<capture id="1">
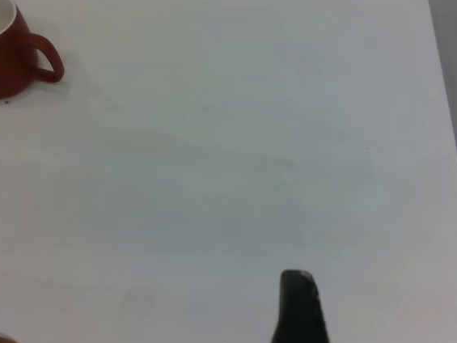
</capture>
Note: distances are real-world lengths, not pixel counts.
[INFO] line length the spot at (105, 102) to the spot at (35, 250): 0.184 metres
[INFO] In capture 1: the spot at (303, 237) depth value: 0.509 metres
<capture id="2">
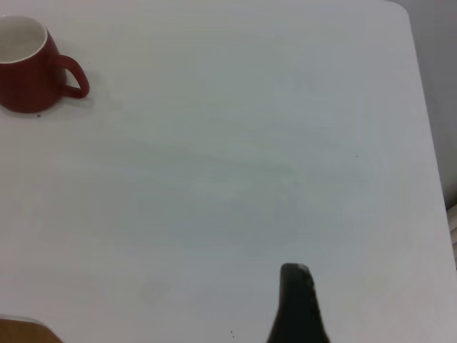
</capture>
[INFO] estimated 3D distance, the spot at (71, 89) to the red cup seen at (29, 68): 0.078 metres
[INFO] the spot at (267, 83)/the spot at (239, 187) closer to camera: the spot at (239, 187)
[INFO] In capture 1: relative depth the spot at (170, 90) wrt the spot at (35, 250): 0.109 metres
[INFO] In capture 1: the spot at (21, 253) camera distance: 0.470 metres
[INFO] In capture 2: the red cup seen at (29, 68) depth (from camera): 0.478 metres
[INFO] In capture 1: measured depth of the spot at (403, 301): 0.487 metres
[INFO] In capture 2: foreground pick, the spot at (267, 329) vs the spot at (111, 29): the spot at (267, 329)
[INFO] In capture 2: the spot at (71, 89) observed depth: 0.553 metres
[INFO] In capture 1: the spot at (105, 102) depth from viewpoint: 0.563 metres
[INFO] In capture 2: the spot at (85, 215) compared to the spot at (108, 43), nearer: the spot at (85, 215)
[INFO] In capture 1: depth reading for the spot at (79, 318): 0.447 metres
